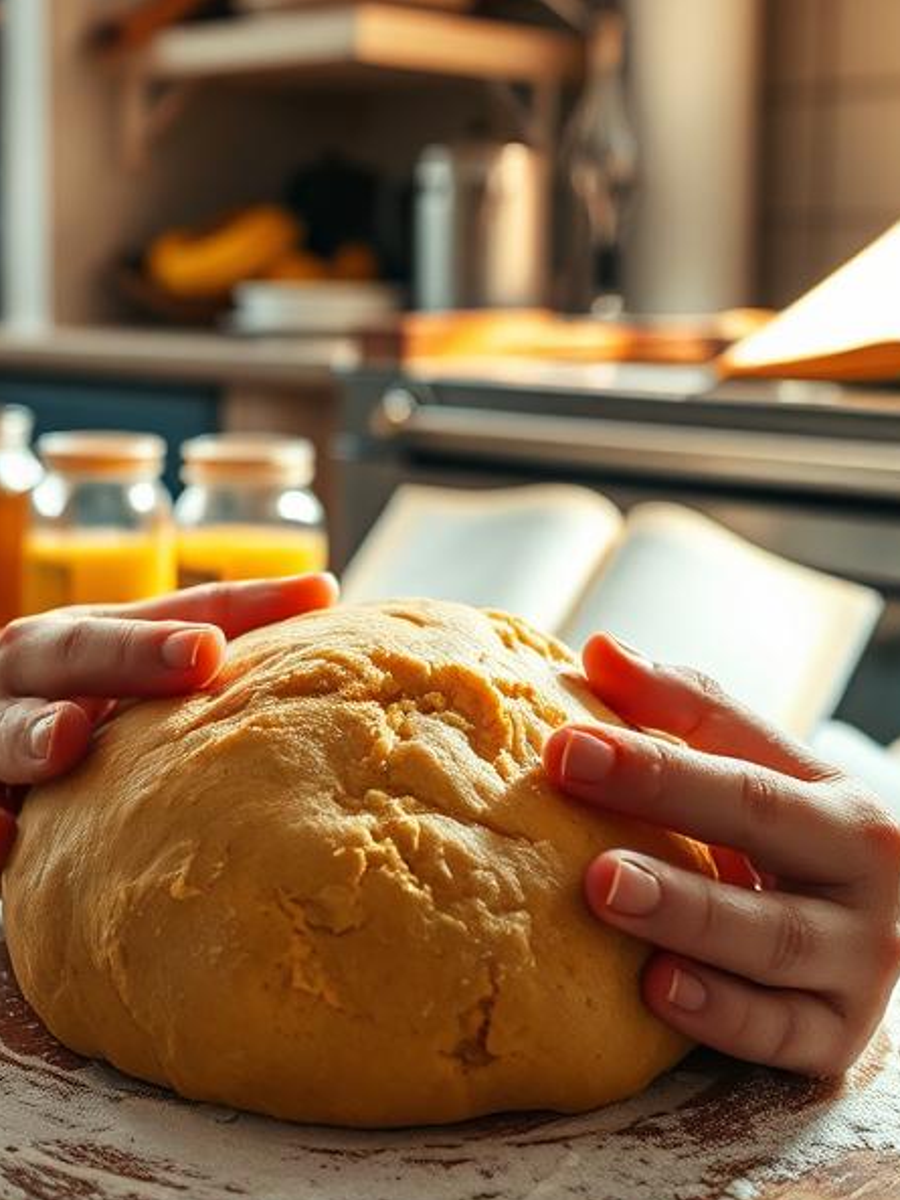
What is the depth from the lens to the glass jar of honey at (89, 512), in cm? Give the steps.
Edge pixels: (95, 432), (95, 604)
Physical span parallel to the image plane: about 10.4 cm
Apparent span = 604 - 432 = 172 px
Focal length: about 1820 px
Depth = focal length * physical span / apparent span = 1820 * 10.4 / 172 = 110.0 cm
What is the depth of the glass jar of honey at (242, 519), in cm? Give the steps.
Edge pixels: (174, 513), (324, 513)
Physical span parallel to the image plane: about 9.0 cm
Apparent span = 324 - 174 = 150 px
Depth = focal length * physical span / apparent span = 1820 * 9.0 / 150 = 109.2 cm
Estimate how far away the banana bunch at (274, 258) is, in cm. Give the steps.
Edge pixels: (143, 274), (369, 246)
Physical span parallel to the image plane: about 33.2 cm
Apparent span = sqrt((369 - 143)^2 + (274 - 246)^2) = 228 px
Depth = focal length * physical span / apparent span = 1820 * 33.2 / 228 = 265.0 cm
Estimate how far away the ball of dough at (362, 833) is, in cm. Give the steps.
Edge pixels: (5, 873), (719, 873)
Physical span parallel to the image plane: about 22.6 cm
Apparent span = 719 - 5 = 714 px
Depth = focal length * physical span / apparent span = 1820 * 22.6 / 714 = 57.6 cm
